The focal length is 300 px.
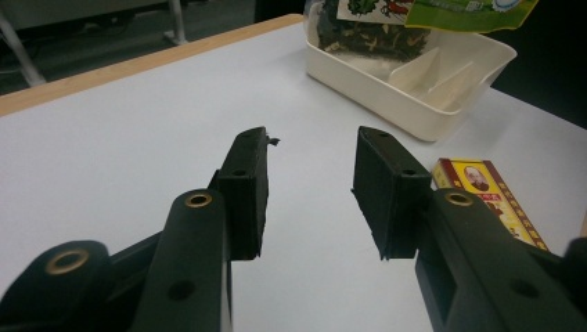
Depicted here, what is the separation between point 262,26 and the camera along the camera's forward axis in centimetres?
57.3

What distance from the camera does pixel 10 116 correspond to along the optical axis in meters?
0.318

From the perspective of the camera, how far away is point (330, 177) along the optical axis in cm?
31.0

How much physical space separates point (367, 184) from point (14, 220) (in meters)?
0.286

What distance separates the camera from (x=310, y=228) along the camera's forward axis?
0.265m

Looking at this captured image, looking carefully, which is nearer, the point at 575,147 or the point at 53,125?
the point at 53,125

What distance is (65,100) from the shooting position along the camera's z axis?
347 millimetres

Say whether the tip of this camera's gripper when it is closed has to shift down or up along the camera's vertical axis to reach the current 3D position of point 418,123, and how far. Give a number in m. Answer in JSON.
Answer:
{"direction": "up", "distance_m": 0.044}

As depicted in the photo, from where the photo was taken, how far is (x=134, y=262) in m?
0.068

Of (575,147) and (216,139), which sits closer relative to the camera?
(216,139)

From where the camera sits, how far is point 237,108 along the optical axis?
0.372 metres

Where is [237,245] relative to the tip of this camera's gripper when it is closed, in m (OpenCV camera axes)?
(-0.021, 0.027, -0.023)

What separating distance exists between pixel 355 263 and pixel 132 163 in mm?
229

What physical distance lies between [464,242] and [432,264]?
17mm

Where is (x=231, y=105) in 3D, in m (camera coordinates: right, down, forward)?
(-0.077, -0.076, 0.375)

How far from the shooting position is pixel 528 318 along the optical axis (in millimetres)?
45

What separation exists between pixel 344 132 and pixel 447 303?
1.003 ft

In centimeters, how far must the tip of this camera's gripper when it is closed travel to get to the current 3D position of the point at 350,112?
30.0

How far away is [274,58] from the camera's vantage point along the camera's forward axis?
47.1 centimetres

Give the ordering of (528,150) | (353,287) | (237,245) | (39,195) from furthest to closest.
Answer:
(528,150) > (39,195) > (353,287) > (237,245)

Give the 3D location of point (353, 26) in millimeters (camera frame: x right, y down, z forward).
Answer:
(78, -181, 388)

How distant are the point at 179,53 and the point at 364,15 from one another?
280 millimetres

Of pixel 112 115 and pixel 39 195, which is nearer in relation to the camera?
pixel 39 195

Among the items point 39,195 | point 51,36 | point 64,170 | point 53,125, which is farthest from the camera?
point 51,36

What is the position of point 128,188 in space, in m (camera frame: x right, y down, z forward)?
(-0.150, 0.020, 0.272)

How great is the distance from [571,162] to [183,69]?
0.520 meters

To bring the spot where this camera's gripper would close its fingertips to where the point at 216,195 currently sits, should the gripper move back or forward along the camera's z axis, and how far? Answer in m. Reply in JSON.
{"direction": "back", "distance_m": 0.030}
